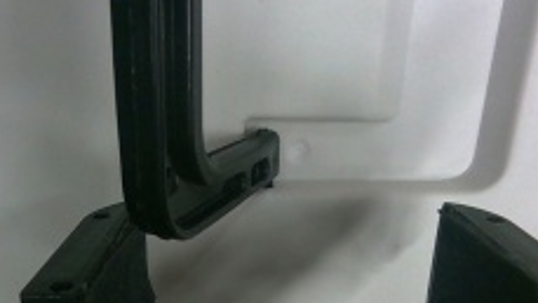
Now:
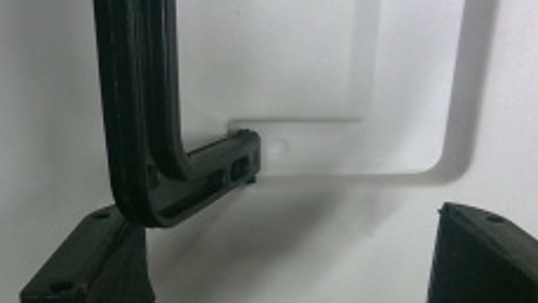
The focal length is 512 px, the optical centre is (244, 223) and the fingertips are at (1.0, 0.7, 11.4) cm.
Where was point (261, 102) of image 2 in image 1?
[282, 99]
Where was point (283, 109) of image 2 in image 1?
[305, 107]
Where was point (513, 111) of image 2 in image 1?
out of view
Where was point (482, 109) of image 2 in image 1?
[520, 111]
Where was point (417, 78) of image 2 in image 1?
[450, 76]
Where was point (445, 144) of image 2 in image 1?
[477, 148]
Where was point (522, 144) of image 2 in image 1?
out of view
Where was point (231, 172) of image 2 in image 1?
[251, 176]
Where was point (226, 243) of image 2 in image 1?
[240, 253]
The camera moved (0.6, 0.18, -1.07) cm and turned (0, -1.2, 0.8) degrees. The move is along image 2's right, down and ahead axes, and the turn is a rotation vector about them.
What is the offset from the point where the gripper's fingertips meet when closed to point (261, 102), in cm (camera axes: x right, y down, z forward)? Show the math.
In image 1: (282, 99)
Lens distortion: small
Corrected for the turn = (282, 99) rotated by (0, 1.2, -0.8) degrees = (291, 98)
Parallax in x = 291 − 261 = 30 px
Pixels from centre = 291 − 244 = 47 px
Depth = (focal length × move right − pixels from centre × move ahead) ÷ parallax = (512 × 0.6 − 47 × (-1.07)) ÷ 30 = (307.2 − (-50.29)) ÷ 30 = 357.49 ÷ 30 = 11.9 cm
Right of the camera = (x − centre x) × depth ÷ focal length = (261 − 244) × 11.9 ÷ 512 = 0.4 cm
Down from the camera = (y − centre y) × depth ÷ focal length = (102 − 223) × 11.9 ÷ 512 = -2.8 cm
From the fingertips = (right, down, depth) − fingertips = (0.4, -2.8, 11.9) − (1.0, 0.7, 11.4) = (-0.6, -3.5, 0.5) cm
If I closed now, would that point be between the fingertips? no
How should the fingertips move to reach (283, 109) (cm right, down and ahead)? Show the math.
In image 1: (305, 107)
Lens distortion: small
Corrected for the turn = (305, 107) rotated by (0, 1.2, -0.8) degrees = (314, 106)
Parallax in x = 314 − 283 = 31 px
Pixels from centre = 314 − 244 = 70 px
Depth = (focal length × move right − pixels from centre × move ahead) ÷ parallax = (512 × 0.6 − 70 × (-1.07)) ÷ 31 = (307.2 − (-74.9)) ÷ 31 = 382.1 ÷ 31 = 12.3 cm
Right of the camera = (x − centre x) × depth ÷ focal length = (283 − 244) × 12.3 ÷ 512 = 0.9 cm
Down from the camera = (y − centre y) × depth ÷ focal length = (109 − 223) × 12.3 ÷ 512 = -2.7 cm
From the fingertips = (right, down, depth) − fingertips = (0.9, -2.7, 12.3) − (1.0, 0.7, 11.4) = (-0.1, -3.4, 0.9) cm
If I closed now, would that point be between the fingertips? no
